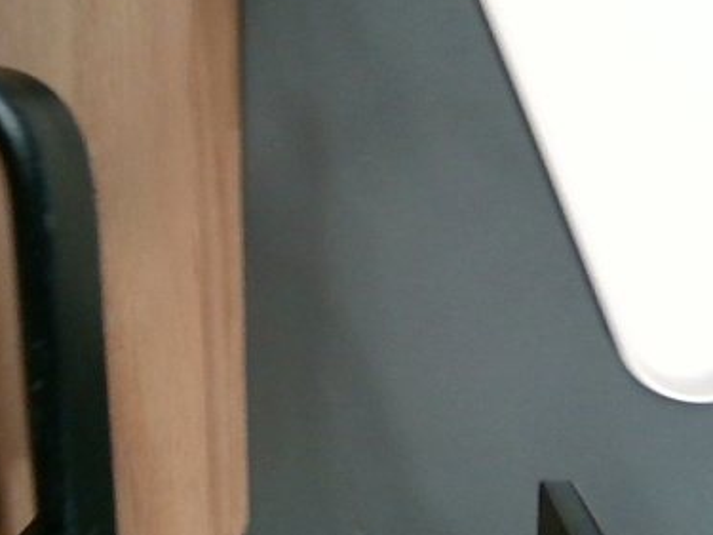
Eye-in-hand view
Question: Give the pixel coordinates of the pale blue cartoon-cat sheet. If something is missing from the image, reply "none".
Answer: none

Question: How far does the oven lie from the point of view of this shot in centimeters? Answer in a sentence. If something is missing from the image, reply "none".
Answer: none

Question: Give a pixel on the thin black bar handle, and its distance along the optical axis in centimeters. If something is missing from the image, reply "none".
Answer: x=57, y=356, 11 centimetres

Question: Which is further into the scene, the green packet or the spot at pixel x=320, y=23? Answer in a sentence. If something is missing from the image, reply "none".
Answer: none

